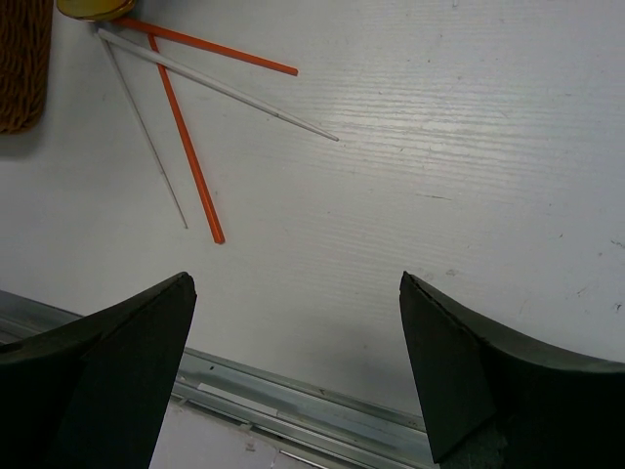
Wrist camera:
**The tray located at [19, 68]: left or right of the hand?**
Left!

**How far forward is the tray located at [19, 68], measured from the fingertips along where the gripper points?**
Close to 246 millimetres.

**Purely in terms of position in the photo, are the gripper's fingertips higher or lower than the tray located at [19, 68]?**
The gripper's fingertips are lower in the photo.

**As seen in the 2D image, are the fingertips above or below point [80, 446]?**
The fingertips appear above point [80, 446] in the 2D image.

